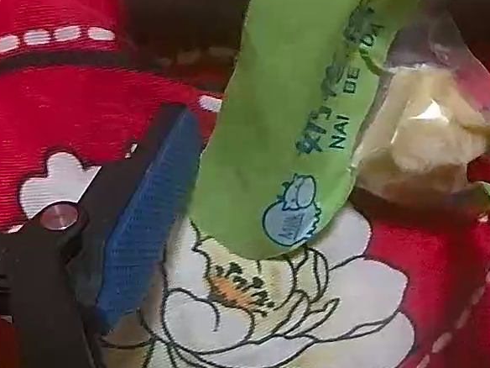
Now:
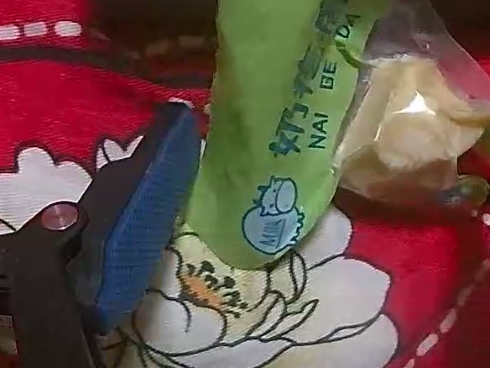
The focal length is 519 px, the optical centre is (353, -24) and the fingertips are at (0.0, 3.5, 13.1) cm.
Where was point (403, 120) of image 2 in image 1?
[418, 126]
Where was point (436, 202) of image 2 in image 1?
[447, 204]
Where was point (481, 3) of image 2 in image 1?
out of view
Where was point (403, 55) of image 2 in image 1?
[422, 65]
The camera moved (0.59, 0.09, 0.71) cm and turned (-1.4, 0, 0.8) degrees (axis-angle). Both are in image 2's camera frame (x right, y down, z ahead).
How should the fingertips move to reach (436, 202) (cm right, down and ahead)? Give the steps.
Match in image 1: (447, 204)
Lens distortion: too large to triangulate
Depth by eye ≈ 11.5 cm
Right of the camera ≈ 2.0 cm
Down from the camera ≈ 5.4 cm
Offset = (right, down, depth) - fingertips = (2.0, 5.4, 11.5) - (0.0, 3.5, 13.1) = (2.0, 1.9, -1.6) cm
Would the fingertips close on that exact spot? maybe
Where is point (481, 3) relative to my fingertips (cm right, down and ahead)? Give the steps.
Match in image 1: out of view, so can't triangulate
Depth by eye ≈ 13.6 cm
Right of the camera = (x - centre x) · depth / focal length = (481 - 353) · 13.6 / 519 = 3.4 cm
Down from the camera = (y - centre y) · depth / focal length = (3 - (-24)) · 13.6 / 519 = 0.7 cm
Offset = (right, down, depth) - fingertips = (3.4, 0.7, 13.6) - (0.0, 3.5, 13.1) = (3.4, -2.8, 0.5) cm
Would the fingertips close on that exact spot? no
